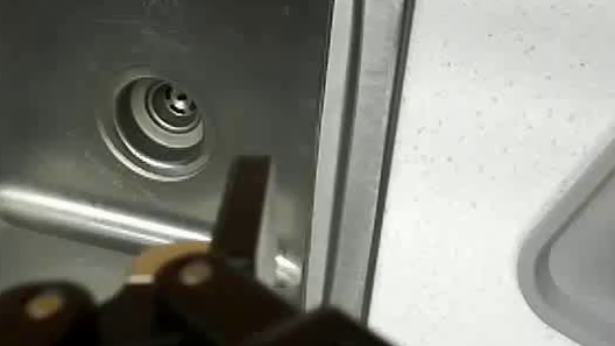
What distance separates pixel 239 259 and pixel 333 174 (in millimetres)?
444

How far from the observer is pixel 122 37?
613 millimetres

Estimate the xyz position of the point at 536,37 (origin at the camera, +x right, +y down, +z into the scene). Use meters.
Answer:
(0.136, -0.080, 0.496)

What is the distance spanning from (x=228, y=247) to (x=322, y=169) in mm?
445

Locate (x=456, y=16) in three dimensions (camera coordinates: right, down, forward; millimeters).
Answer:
(89, -94, 502)

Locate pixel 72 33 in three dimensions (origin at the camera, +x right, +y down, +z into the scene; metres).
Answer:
(-0.171, -0.103, 0.627)

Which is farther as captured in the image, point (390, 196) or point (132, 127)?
point (132, 127)

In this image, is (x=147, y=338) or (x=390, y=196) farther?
(x=390, y=196)

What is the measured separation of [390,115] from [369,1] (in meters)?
0.08

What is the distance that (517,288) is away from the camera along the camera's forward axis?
1.930 ft

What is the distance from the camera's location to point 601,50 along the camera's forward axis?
490 mm

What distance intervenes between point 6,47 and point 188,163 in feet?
0.54

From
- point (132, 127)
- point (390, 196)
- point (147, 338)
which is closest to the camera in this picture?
point (147, 338)

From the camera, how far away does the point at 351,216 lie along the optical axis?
0.58 meters

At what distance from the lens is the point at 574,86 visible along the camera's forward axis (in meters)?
0.51

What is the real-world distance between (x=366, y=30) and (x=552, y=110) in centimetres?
12.4

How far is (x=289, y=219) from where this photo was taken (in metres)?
0.64

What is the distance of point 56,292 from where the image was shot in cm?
11.2

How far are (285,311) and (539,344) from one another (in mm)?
536

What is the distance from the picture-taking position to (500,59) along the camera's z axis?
1.672ft

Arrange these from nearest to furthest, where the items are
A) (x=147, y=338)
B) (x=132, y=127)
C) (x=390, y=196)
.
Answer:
(x=147, y=338)
(x=390, y=196)
(x=132, y=127)

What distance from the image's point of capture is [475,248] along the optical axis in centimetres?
58.2
